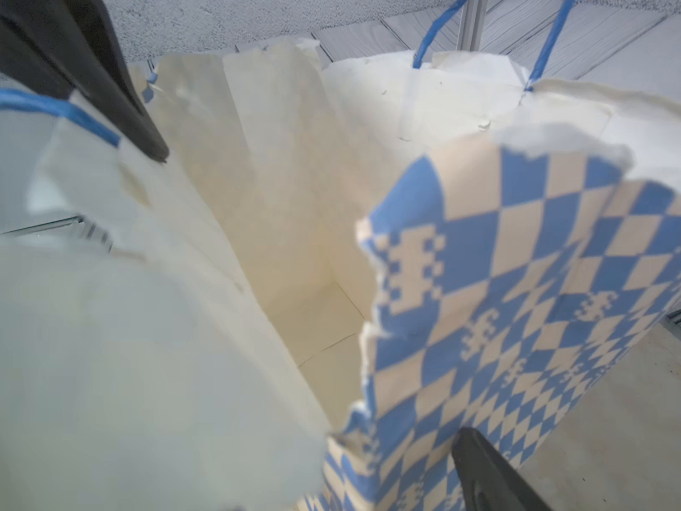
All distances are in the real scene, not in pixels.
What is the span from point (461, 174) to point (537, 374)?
3.36 inches

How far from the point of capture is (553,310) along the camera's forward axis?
0.077m

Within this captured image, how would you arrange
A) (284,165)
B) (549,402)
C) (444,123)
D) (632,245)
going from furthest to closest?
(284,165), (444,123), (549,402), (632,245)

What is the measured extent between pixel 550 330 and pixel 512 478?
0.141 ft

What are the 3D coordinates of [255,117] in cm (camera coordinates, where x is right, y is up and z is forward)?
(-5.7, 8.7, 20.4)

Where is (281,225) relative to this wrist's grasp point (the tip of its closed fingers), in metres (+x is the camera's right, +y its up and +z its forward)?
(-0.061, 0.081, 0.183)

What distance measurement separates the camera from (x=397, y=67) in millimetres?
197

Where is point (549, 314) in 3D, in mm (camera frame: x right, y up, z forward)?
(59, -16, 76)

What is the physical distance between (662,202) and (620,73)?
45.0 cm

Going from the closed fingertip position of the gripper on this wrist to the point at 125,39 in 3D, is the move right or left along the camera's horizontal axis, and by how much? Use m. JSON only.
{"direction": "left", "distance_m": 0.308}

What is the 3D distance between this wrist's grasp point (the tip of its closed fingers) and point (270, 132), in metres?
0.195

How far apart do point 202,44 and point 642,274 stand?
0.575m

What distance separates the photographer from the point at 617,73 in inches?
13.84

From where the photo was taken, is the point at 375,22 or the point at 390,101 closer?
the point at 390,101

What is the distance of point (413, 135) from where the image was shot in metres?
0.203

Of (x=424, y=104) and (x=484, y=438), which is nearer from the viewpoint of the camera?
(x=484, y=438)

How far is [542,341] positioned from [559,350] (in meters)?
0.013

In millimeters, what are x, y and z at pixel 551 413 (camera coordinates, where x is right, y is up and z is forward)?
(92, -64, 116)

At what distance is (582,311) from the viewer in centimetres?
8.1

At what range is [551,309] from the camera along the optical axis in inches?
2.96

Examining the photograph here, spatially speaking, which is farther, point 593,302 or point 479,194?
point 593,302

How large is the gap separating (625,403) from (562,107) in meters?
0.282

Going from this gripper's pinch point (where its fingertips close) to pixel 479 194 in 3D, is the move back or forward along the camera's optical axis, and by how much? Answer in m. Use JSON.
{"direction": "back", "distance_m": 0.050}

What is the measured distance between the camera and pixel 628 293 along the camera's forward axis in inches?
3.11

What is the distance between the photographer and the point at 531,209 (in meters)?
0.048

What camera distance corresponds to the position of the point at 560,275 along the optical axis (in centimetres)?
6.5

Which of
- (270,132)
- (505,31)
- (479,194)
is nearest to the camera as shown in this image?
(479,194)
